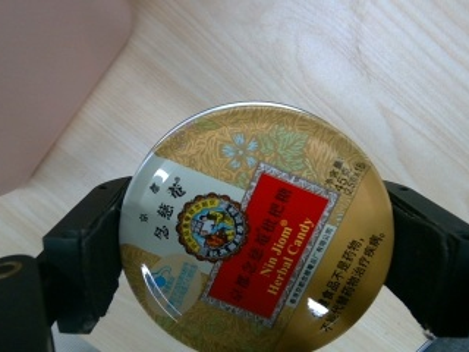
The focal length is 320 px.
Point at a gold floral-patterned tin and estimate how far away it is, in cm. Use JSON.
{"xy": [257, 235], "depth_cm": 7.0}
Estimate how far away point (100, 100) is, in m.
0.202
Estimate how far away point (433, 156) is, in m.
0.205
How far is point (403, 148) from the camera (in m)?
0.205
